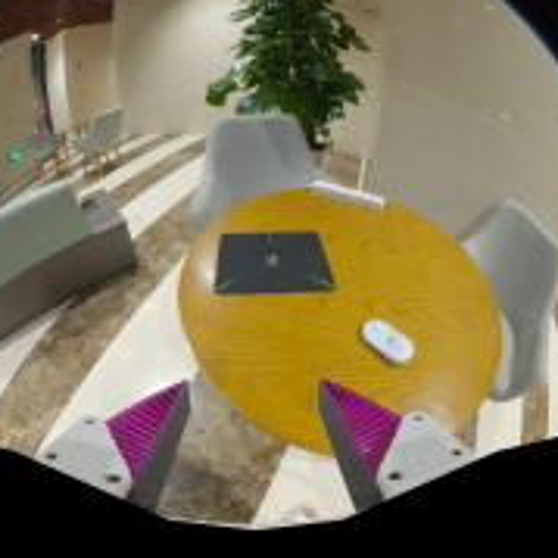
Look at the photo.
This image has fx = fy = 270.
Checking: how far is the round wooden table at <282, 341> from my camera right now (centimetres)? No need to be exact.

Around 46 centimetres

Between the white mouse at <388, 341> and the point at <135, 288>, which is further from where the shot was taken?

The point at <135, 288>

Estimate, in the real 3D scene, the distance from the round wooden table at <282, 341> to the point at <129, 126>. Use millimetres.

Around 5665 millimetres

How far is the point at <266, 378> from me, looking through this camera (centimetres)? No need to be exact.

Around 41 centimetres

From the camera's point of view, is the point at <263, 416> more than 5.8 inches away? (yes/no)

Yes

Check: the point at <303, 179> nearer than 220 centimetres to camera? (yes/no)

Yes

